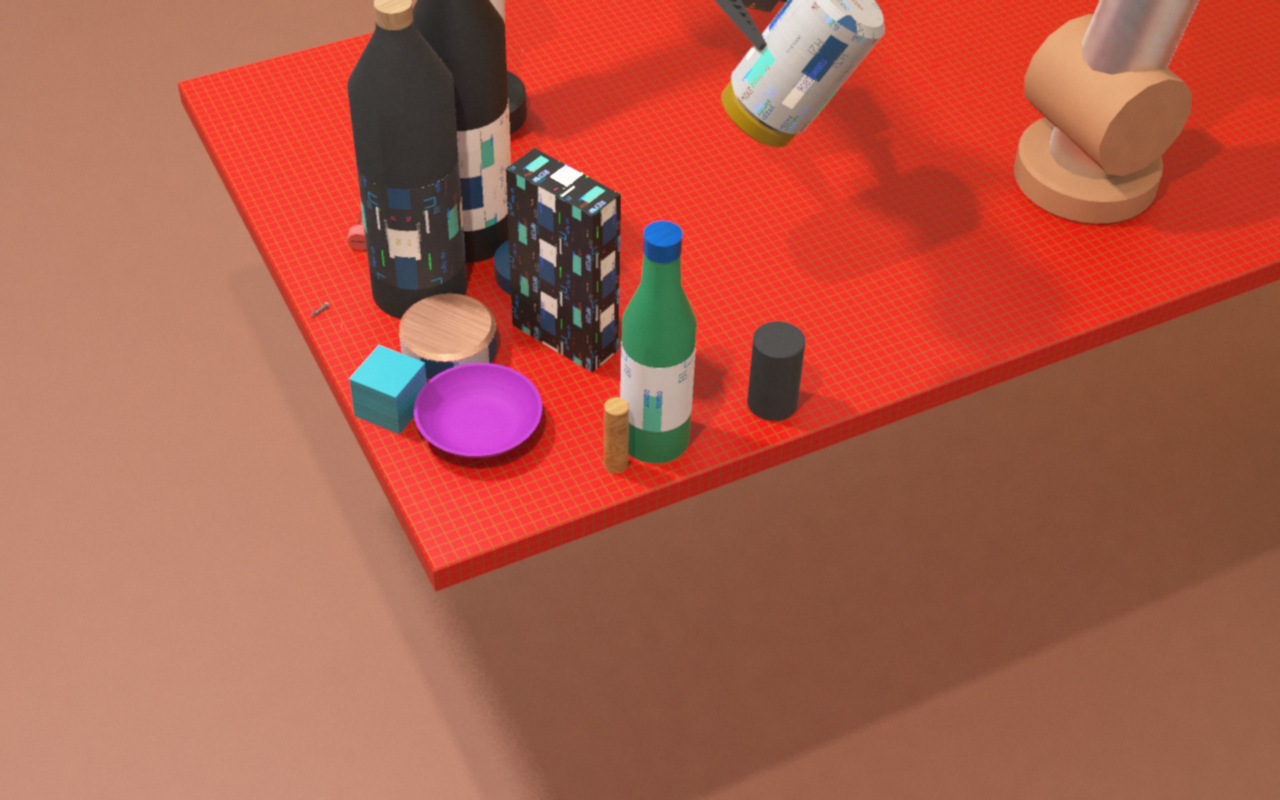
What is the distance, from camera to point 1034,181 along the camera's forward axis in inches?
67.61

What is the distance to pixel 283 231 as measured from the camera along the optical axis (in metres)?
1.68

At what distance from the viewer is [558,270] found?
150.4cm

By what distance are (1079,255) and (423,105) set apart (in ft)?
2.15

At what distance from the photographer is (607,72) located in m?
1.87

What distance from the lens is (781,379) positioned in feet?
4.88

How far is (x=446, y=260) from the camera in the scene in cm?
156.5

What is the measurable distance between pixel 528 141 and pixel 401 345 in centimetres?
33.3

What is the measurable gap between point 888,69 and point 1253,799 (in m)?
1.04

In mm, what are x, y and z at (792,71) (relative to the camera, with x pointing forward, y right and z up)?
(1318, 114, 246)

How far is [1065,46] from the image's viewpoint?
1666 mm

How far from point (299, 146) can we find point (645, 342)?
0.56 metres

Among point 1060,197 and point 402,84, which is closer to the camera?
point 402,84

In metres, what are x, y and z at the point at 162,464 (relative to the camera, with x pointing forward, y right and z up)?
(2.547, -0.691, -0.093)

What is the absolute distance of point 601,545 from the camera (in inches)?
96.91

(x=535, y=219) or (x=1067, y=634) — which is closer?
(x=535, y=219)

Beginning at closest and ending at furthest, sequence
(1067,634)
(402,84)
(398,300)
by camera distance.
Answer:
(402,84)
(398,300)
(1067,634)

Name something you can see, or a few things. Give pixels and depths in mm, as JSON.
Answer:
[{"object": "jar", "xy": [800, 66], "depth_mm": 1314}, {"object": "bottle", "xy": [659, 351], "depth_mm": 1392}]
